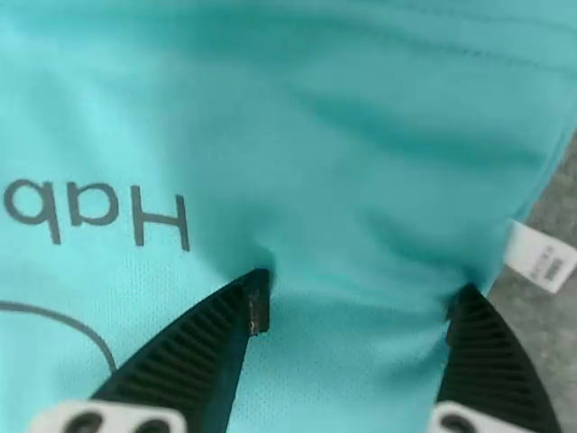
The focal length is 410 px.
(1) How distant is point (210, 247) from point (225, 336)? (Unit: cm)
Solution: Just about 3.8 cm.
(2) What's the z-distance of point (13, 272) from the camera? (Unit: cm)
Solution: Point (13, 272) sits about 13.4 cm away.
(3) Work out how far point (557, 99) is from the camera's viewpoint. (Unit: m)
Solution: Depth: 0.113 m.
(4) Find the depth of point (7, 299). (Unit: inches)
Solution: Roughly 5.3 in.
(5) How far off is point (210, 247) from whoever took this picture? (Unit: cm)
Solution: That's 13.1 cm.
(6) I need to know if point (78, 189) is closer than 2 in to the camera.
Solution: no
